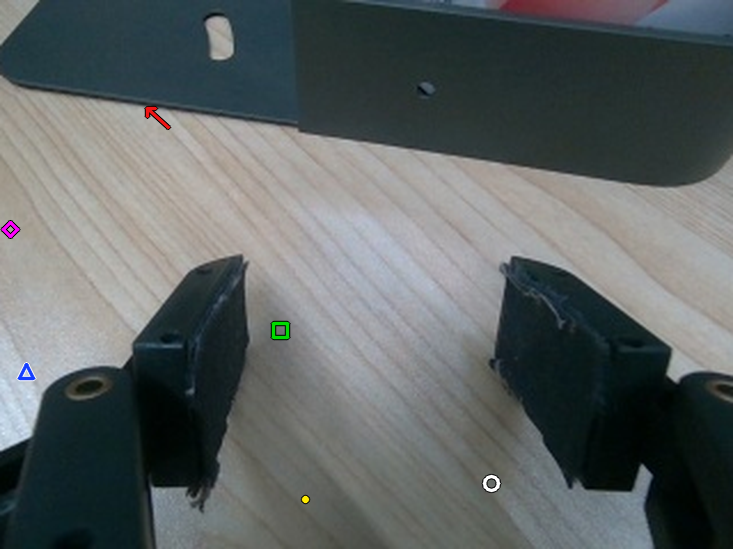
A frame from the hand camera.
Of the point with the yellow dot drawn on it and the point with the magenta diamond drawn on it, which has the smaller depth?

The point with the yellow dot drawn on it

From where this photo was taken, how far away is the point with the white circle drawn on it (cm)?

9.7 cm

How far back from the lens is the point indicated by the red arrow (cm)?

14.2 cm

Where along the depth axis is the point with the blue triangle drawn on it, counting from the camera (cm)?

10.1 cm

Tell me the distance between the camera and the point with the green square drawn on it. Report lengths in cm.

11.0 cm

